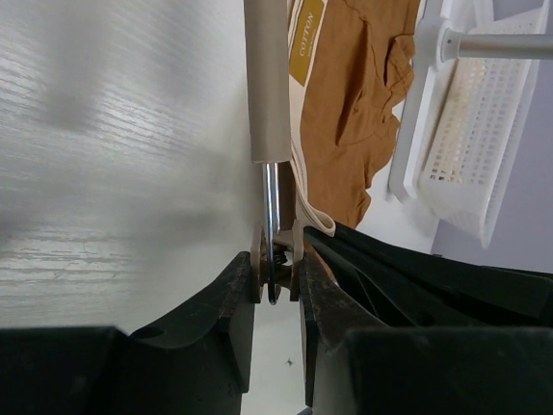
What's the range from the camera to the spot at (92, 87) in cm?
14.1 cm from the camera.
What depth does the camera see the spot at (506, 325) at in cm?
Depth: 16.3 cm.
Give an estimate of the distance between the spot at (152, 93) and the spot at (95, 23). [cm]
Estimated: 3.2 cm.
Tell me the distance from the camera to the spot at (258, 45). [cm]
Around 11.4 cm.
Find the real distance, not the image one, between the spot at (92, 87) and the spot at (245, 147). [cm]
I'd say 9.2 cm.
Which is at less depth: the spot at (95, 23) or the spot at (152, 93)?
The spot at (95, 23) is nearer the lens.
